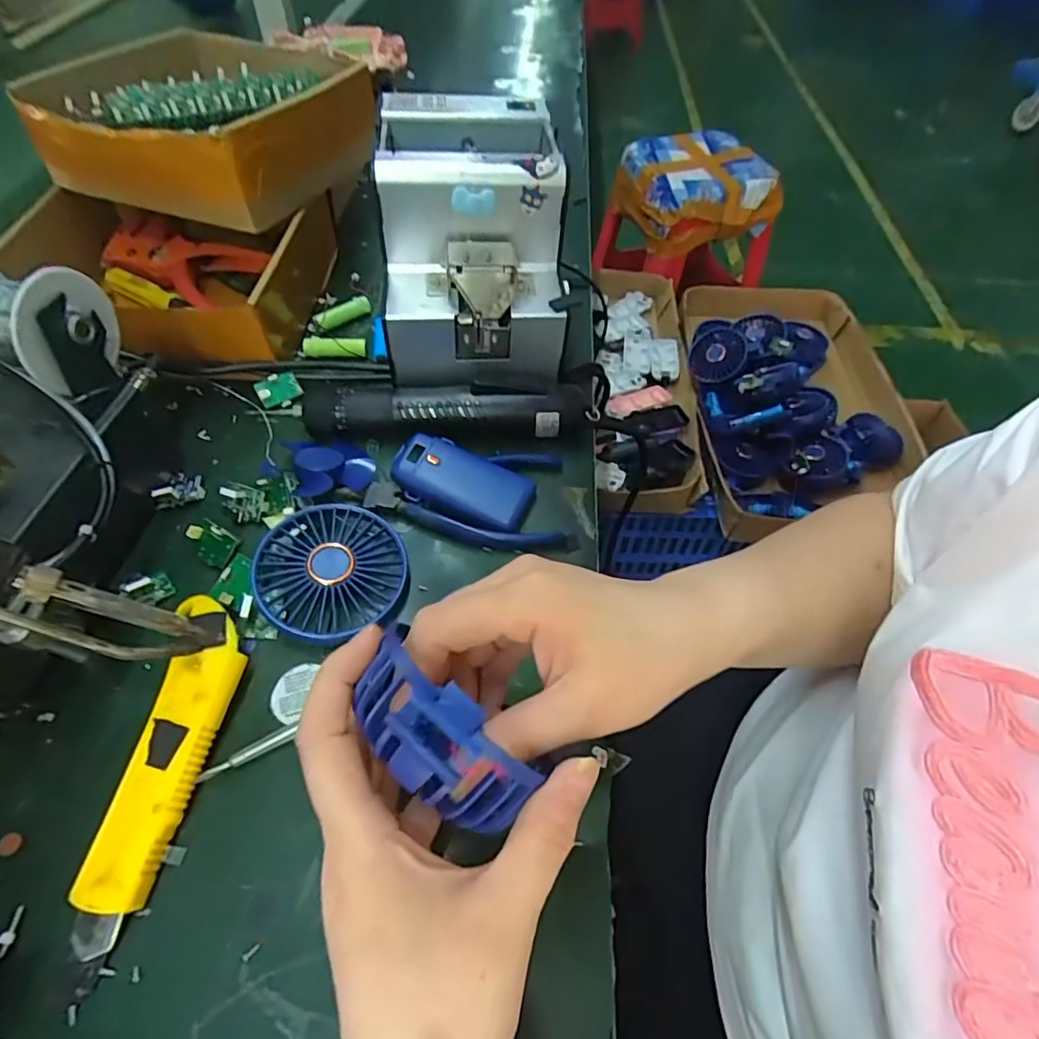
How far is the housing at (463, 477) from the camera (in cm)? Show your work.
Endpoints: (396, 454), (527, 516)
Physical span ≈ 9.7 cm
Span in the image = sqrt((527 - 396)^2 + (516 - 454)^2) = 145 px
Focal length ≈ 560 px
Depth = focal length * physical span / span in the image = 560 * 9.7 / 145 = 37.5 cm
